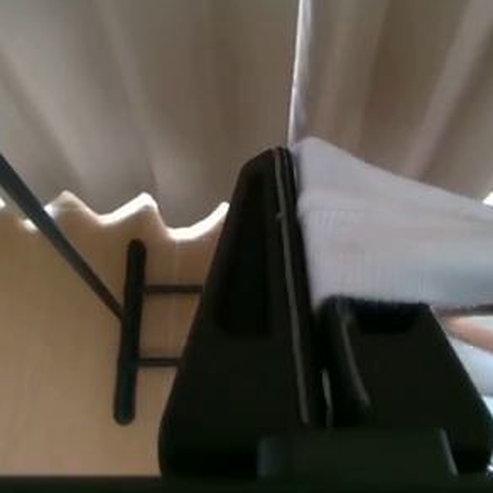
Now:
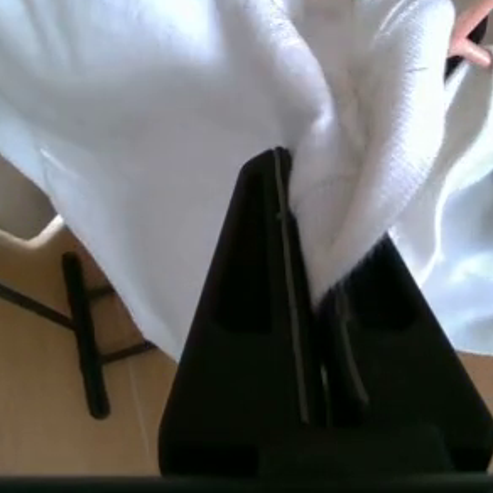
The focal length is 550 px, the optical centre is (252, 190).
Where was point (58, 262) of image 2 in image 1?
[124, 247]
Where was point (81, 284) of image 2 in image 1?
[142, 277]
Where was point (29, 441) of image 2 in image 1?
[43, 425]
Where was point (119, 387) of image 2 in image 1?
[150, 395]
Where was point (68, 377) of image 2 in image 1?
[101, 369]
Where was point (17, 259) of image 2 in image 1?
[86, 231]
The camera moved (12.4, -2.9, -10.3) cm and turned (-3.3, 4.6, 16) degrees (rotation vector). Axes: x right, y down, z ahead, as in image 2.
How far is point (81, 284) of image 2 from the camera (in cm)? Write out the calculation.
Match in image 1: (142, 277)
Lens distortion: small
Corrected for the turn = (142, 277) rotated by (3.3, -4.6, -16) degrees = (121, 280)
Disparity in x = 121 - 81 = 40 px
Pixels from centre = 121 - 252 = -131 px
Depth = (focal length * move right - pixels from centre * move ahead) / disparity = (550 * 12.4 - (-131) * (-10.3)) / 40 = (6820 - 1349.3) / 40 = 5470.7 / 40 = 136.8 cm
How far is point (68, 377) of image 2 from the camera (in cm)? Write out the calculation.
Match in image 1: (101, 369)
Lens distortion: small
Corrected for the turn = (101, 369) rotated by (3.3, -4.6, -16) degrees = (108, 379)
Disparity in x = 108 - 68 = 40 px
Pixels from centre = 108 - 252 = -144 px
Depth = (focal length * move right - pixels from centre * move ahead) / disparity = (550 * 12.4 - (-144) * (-10.3)) / 40 = (6820 - 1483.2) / 40 = 5336.8 / 40 = 133.4 cm
